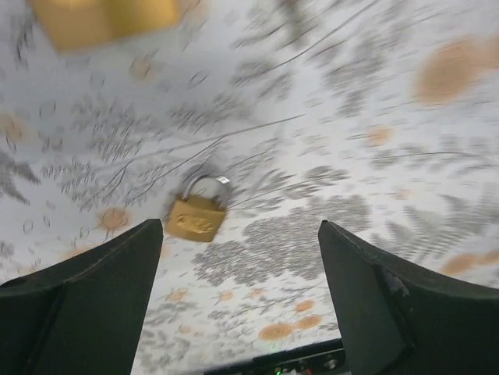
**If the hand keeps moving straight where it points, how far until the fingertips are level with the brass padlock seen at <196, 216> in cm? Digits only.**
3.6

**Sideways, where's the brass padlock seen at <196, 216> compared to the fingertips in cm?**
3.0 to the left

